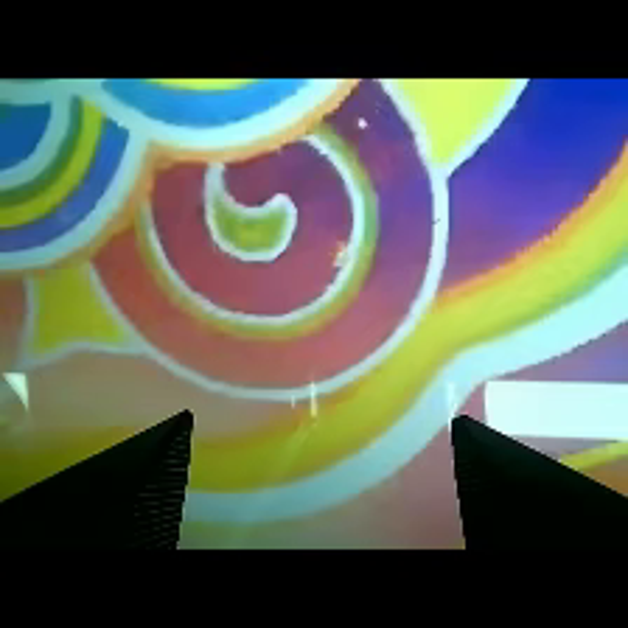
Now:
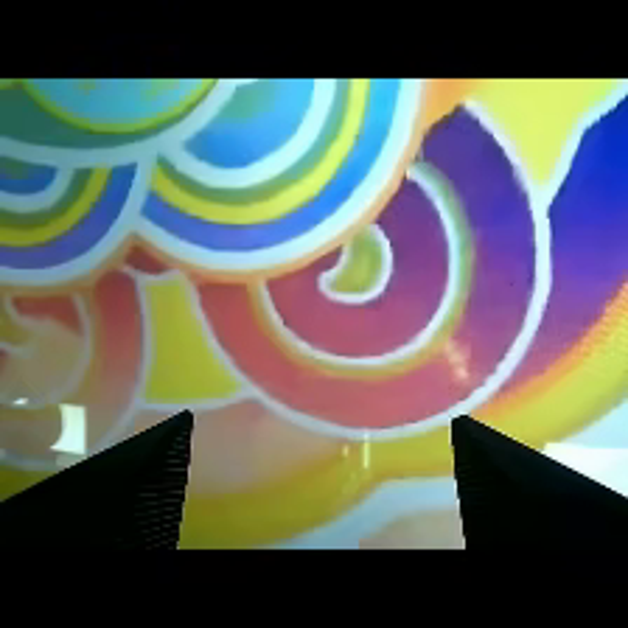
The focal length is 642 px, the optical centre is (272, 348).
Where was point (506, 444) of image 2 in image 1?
on the gripper
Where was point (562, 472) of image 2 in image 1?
on the gripper
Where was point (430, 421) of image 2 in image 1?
[359, 366]
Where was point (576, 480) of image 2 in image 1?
on the gripper
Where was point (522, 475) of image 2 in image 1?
on the gripper
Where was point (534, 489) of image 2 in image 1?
on the gripper
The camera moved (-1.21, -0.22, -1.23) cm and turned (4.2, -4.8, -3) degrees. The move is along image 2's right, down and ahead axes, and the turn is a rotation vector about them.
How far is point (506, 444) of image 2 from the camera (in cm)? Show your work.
In image 1: it moves with the camera, so can't triangulate
Estimated depth ~ 14.0 cm
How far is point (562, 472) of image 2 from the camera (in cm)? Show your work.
In image 1: it moves with the camera, so can't triangulate
Estimated depth ~ 12.3 cm
